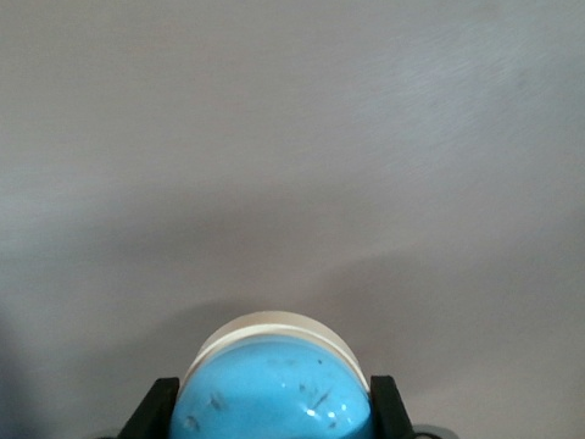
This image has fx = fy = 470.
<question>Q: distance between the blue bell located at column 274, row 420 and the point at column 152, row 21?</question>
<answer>About 16.7 cm</answer>
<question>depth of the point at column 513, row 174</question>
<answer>About 20.0 cm</answer>
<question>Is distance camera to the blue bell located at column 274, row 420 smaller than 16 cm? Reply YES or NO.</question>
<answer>YES</answer>
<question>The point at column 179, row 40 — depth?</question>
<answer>About 20.1 cm</answer>
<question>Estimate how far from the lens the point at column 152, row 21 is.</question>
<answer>About 20.0 cm</answer>
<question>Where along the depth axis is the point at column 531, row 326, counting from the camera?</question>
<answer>About 20.7 cm</answer>
